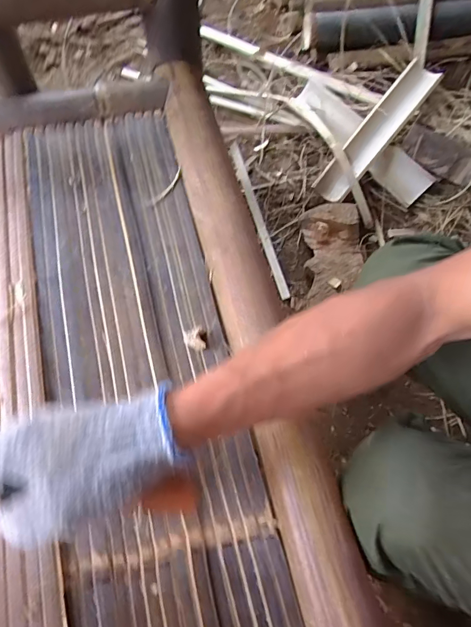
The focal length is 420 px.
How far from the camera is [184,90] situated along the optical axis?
522 mm

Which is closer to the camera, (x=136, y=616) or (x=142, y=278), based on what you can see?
(x=136, y=616)

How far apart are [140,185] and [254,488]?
0.353 metres

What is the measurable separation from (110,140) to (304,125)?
1.737ft

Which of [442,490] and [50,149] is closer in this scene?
[442,490]

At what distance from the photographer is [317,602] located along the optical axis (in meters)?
0.313

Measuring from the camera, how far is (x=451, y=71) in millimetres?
973

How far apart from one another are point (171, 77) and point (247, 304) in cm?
33.9

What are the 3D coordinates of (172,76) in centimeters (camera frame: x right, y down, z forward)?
(-8.2, -30.7, 54.1)

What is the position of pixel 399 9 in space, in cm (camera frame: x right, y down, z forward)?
(38.6, -71.7, 98.7)

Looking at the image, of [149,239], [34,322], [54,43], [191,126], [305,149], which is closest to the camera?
[34,322]

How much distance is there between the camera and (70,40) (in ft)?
3.301

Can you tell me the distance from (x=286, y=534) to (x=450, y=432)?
45.2cm

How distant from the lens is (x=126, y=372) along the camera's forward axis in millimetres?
386

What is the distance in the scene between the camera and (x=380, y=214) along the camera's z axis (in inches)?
32.90

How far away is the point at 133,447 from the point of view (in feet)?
0.827

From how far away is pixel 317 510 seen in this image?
33.7cm

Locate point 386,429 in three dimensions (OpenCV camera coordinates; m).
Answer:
(0.128, 0.098, 0.353)

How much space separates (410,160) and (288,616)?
82.0 centimetres

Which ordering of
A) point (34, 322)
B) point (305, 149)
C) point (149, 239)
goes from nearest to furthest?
point (34, 322) < point (149, 239) < point (305, 149)

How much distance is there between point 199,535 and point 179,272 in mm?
249

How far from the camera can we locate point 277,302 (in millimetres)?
776

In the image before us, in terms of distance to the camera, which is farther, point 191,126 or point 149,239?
point 191,126
